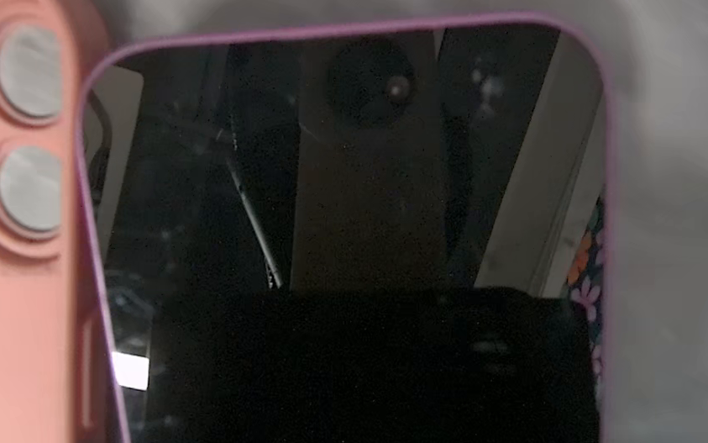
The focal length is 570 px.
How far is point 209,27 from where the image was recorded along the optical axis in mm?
86

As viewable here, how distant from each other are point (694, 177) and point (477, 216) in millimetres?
34

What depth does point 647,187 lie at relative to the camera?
0.084 metres

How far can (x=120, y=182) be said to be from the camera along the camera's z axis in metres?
0.083

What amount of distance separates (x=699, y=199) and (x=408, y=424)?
0.054 meters

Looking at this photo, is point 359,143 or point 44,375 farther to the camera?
point 44,375

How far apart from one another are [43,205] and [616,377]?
0.320 ft

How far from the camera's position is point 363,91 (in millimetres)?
78

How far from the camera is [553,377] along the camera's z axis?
0.271 ft

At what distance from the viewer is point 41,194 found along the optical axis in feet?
0.309

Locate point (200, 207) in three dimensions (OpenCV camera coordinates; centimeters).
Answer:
(-2.2, -0.2, 8.3)

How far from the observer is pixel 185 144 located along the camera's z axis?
8.1cm

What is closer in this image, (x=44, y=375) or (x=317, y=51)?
(x=317, y=51)

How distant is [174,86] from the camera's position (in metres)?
0.080

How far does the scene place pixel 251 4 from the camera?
85 mm

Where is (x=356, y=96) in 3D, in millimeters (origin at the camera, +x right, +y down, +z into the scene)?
(1, -16, 78)

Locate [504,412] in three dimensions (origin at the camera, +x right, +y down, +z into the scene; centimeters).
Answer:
(2.2, 2.6, 8.3)

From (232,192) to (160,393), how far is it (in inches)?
1.24

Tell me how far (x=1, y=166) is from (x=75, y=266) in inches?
0.79
